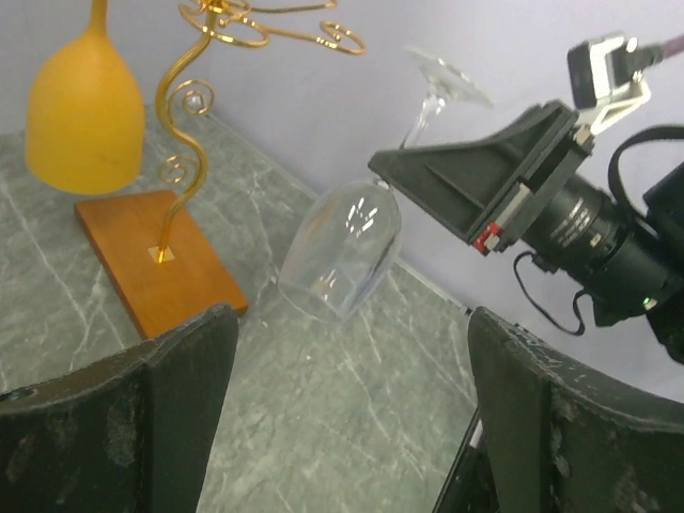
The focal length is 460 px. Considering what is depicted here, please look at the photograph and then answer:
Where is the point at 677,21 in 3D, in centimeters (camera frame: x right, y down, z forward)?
(37.0, -25.9, 48.3)

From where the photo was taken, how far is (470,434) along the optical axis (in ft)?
1.868

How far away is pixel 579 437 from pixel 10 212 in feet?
2.101

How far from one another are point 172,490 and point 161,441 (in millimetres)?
14

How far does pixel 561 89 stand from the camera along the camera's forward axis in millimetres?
571

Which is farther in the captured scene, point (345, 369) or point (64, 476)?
point (345, 369)

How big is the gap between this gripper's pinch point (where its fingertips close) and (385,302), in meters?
0.534

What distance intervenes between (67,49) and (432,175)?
26.5cm

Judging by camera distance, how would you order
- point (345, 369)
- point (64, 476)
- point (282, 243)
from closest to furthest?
1. point (64, 476)
2. point (345, 369)
3. point (282, 243)

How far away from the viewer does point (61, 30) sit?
0.606 m

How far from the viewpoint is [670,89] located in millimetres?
511

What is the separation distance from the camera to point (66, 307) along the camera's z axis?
0.494 metres

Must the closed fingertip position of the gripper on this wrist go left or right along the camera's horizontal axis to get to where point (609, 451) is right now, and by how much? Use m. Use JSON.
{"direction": "right", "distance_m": 0.032}

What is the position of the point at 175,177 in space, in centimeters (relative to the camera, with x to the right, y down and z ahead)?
(-24.0, -11.4, 68.5)

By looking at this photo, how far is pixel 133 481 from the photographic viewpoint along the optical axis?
0.284 ft

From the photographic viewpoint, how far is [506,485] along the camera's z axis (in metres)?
0.105

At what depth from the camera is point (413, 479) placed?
0.501 meters

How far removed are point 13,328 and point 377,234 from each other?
1.263ft

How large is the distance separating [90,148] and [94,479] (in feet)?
1.098

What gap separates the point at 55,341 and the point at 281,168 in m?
0.461

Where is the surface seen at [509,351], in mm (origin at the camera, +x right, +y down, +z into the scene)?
(39, 22, 104)

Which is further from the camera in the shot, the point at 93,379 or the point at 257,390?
the point at 257,390

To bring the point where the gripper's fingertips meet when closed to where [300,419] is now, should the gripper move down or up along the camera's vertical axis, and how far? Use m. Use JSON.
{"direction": "down", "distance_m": 0.159}

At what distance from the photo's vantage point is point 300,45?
0.742 metres

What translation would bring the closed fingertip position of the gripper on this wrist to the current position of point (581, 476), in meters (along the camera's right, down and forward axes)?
(0.033, 0.015, -0.082)

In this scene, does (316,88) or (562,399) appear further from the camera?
(316,88)

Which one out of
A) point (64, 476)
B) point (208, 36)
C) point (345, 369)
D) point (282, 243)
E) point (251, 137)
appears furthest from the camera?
point (251, 137)
